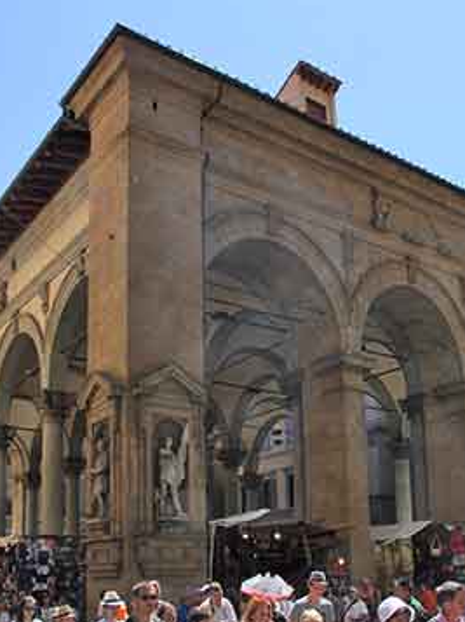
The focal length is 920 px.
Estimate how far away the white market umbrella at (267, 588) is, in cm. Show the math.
Edge pixels: (242, 582), (293, 592)
Physical size ≈ 39.7 cm
Size in pixels = √((293 - 242)² + (592 - 582)²) = 52 px
Distance = focal length · physical size / size in pixels = 920 · 39.7 / 52 = 702.4 cm
